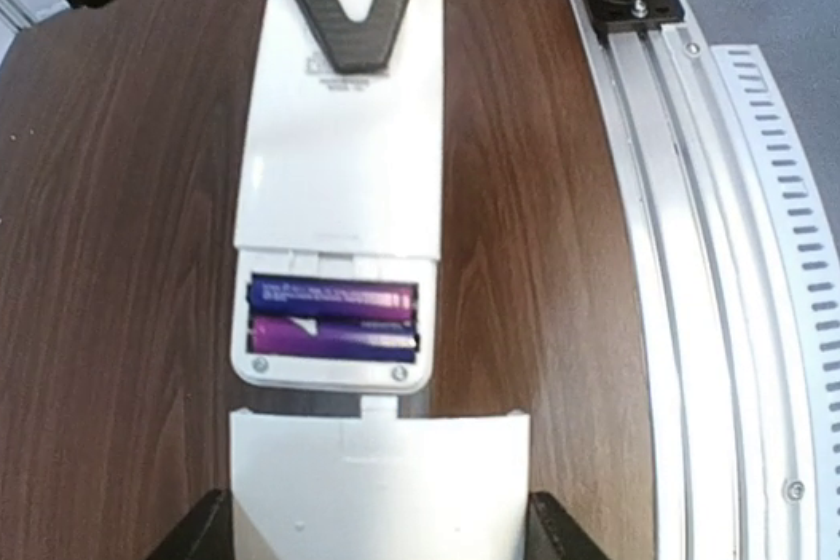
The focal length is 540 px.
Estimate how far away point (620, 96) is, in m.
0.308
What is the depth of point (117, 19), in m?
0.528
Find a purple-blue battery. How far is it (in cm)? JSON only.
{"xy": [282, 297], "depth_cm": 13.4}
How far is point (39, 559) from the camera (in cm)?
29.2
